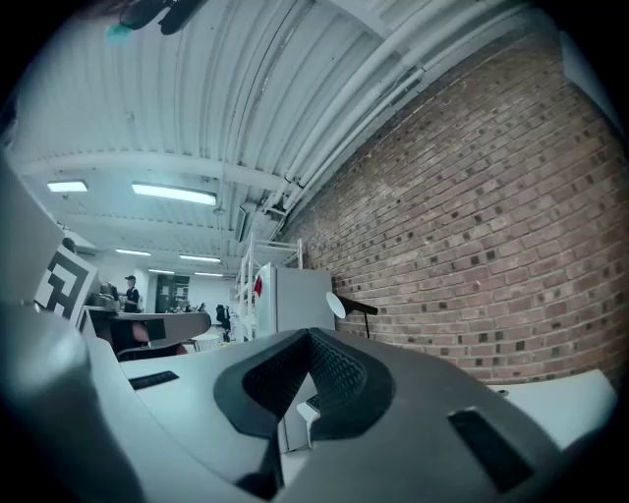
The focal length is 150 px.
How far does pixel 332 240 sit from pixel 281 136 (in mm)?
1265

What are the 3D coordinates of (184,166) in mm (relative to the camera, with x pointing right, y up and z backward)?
(-1449, 999, -1228)

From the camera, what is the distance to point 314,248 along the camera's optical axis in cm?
165.8

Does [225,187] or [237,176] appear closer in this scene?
[237,176]

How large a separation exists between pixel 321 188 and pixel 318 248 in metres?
0.725

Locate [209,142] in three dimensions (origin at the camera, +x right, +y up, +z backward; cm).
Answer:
(-114.6, 125.4, -123.9)

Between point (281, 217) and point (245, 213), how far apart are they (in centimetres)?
56.0

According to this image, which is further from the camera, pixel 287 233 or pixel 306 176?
pixel 287 233

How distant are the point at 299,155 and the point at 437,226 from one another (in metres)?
1.237

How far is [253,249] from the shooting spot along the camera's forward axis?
4.882ft

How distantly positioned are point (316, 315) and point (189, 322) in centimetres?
103.2

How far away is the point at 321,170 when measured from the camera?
1.353 metres

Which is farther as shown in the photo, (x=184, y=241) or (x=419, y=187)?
(x=184, y=241)

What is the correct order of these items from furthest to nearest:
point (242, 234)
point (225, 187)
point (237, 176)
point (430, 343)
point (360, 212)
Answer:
1. point (242, 234)
2. point (225, 187)
3. point (237, 176)
4. point (360, 212)
5. point (430, 343)

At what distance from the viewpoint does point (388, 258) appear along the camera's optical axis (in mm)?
876

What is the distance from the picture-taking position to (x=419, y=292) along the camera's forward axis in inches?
26.91

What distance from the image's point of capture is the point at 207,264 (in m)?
3.982

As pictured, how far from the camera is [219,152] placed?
138.2 cm

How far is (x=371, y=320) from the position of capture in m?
0.917

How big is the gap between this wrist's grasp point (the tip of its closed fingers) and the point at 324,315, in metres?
1.078

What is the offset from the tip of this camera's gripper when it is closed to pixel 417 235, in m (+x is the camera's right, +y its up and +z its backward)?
(0.596, 0.160, -0.621)

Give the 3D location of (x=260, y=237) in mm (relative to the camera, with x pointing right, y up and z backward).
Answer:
(-996, 333, -2806)

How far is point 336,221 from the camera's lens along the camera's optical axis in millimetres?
1371

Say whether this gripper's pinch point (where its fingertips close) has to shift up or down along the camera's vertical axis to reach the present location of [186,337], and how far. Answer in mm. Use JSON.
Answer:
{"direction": "down", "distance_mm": 30}

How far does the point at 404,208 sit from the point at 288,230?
1.873 meters

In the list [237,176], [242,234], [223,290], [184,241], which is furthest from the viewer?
[223,290]

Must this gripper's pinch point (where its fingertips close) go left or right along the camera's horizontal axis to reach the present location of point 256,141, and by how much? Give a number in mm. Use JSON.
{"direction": "left", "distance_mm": 616}
